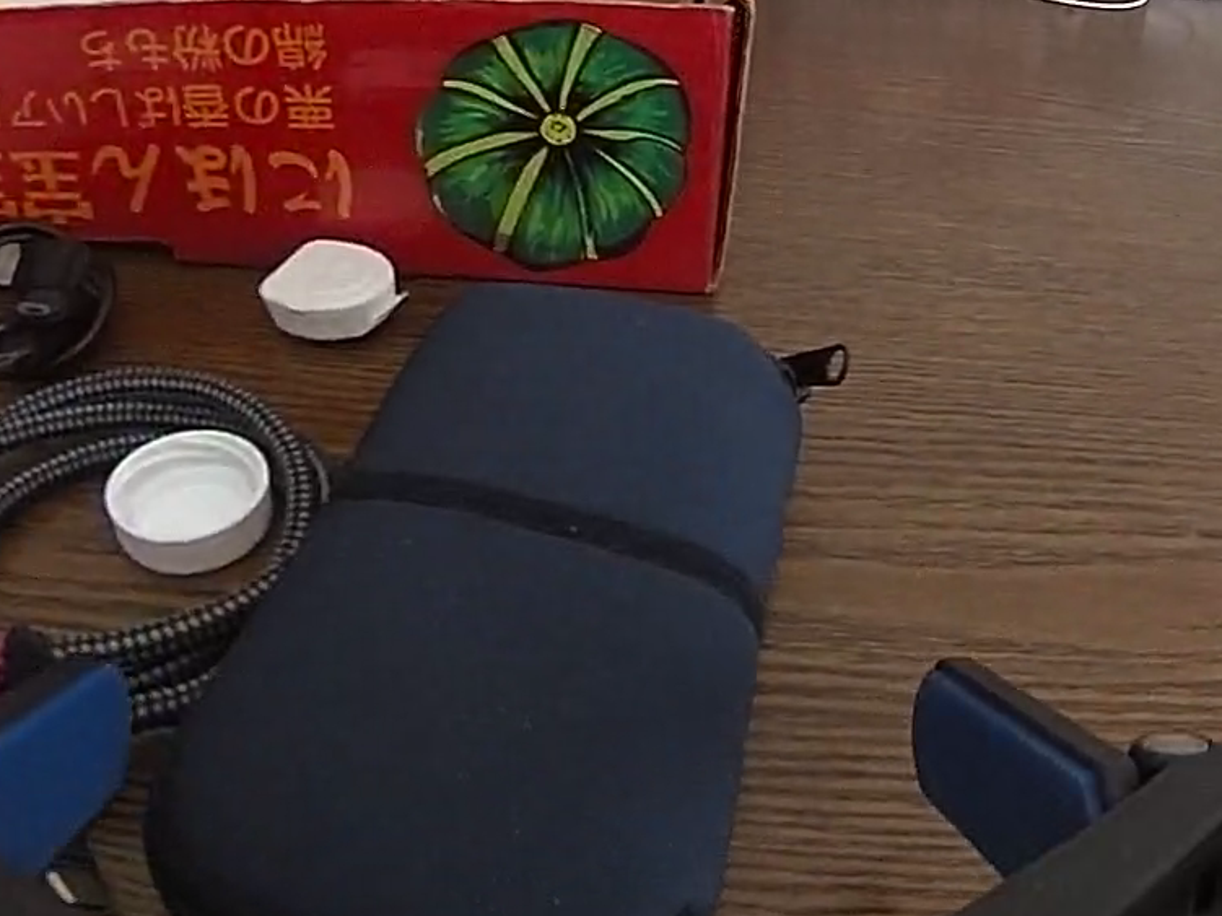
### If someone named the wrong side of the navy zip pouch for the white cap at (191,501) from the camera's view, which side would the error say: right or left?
right

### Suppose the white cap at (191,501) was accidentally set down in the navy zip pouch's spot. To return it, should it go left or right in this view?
left

